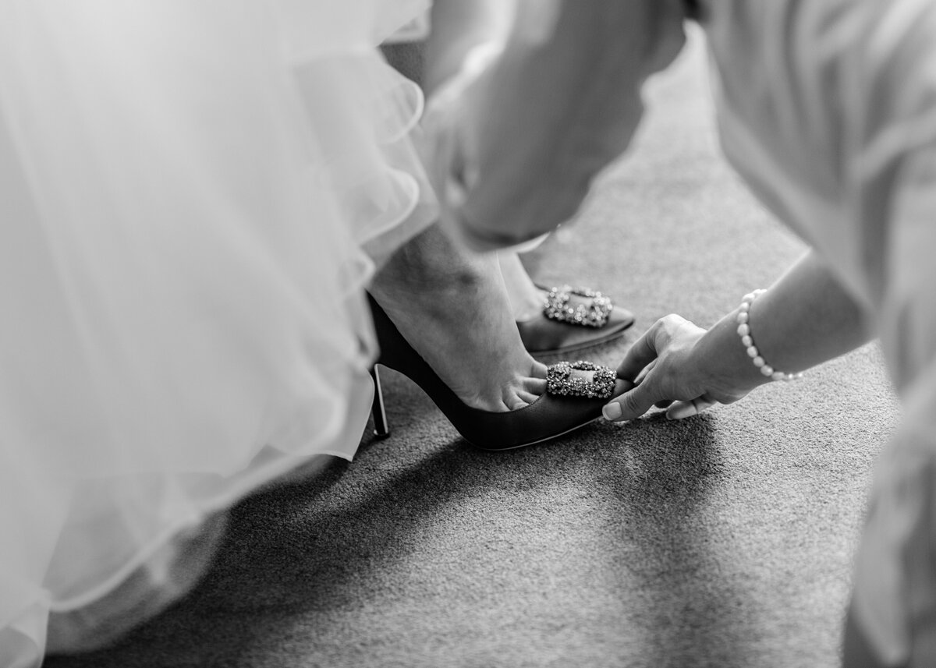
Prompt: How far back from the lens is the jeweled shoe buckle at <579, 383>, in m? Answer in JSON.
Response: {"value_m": 1.213}

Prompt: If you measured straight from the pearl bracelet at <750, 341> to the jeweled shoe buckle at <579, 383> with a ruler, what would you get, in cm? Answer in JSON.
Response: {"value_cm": 21.0}

